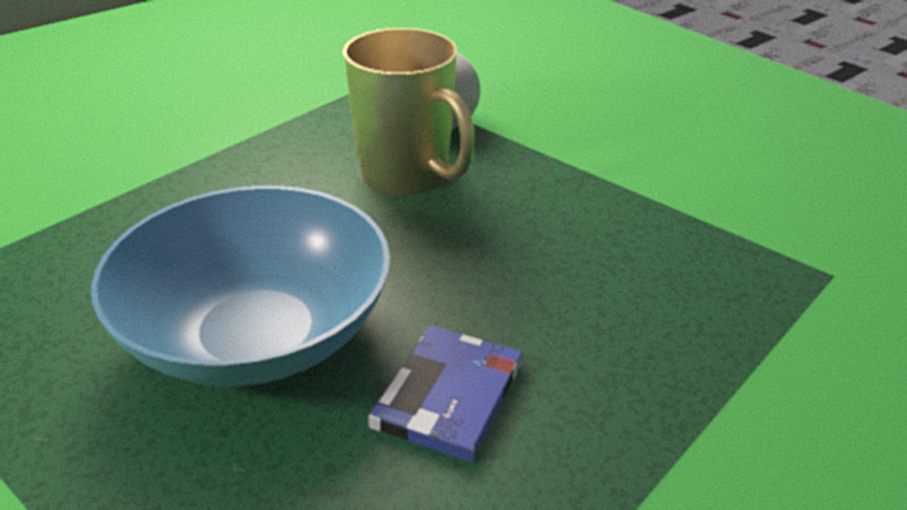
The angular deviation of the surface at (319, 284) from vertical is 57°.
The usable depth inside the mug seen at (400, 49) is 9.6 centimeters.
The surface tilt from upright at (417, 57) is 2°.
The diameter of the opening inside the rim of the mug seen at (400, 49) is 7.8 centimeters.
